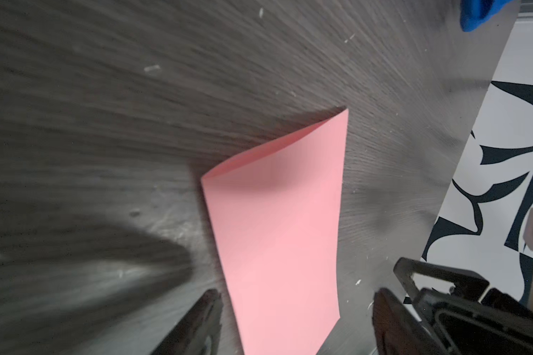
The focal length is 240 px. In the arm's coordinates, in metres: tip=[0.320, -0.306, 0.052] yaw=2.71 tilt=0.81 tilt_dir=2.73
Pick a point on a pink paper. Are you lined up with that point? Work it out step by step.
Pink paper: at (273, 190)
Going straight down, the gripper lands at: (238, 256)
Offset right in the picture ≈ 0.024 m
Offset up in the picture ≈ 0.025 m
Picture right, in the arm's axes = (cos(yaw), sin(yaw)) = (cos(2.71), sin(2.71)) = (-0.908, 0.418)
Picture up, in the arm's axes = (-sin(yaw), cos(yaw)) = (-0.418, -0.908)
Move = offset right × picture right + offset up × picture up = 0.024 × (-0.908, 0.418) + 0.025 × (-0.418, -0.908) = (-0.032, -0.013) m
Goal = tip + move = (0.320, -0.306) + (-0.032, -0.013) = (0.288, -0.319) m
Length of the move = √((-0.032)² + (-0.013)²) = 0.035 m
Lined up (within 0.02 m)? 0.035 ≥ 0.02, so no
